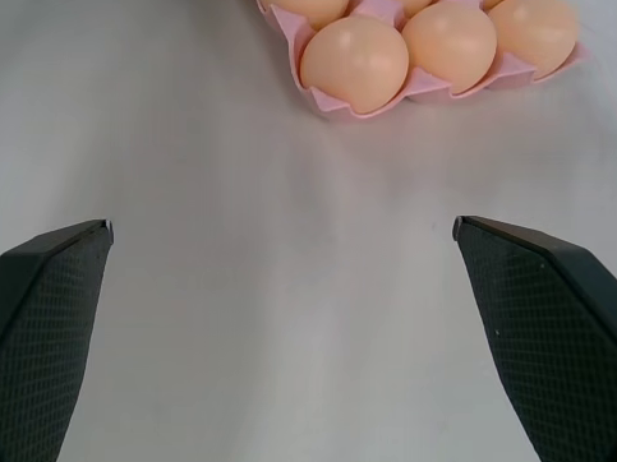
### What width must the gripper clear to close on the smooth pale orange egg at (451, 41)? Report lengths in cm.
3.8 cm

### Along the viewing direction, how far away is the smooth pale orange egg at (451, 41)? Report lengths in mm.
200 mm

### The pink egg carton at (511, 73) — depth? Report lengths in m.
0.214 m

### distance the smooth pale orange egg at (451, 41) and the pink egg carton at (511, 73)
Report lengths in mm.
36 mm

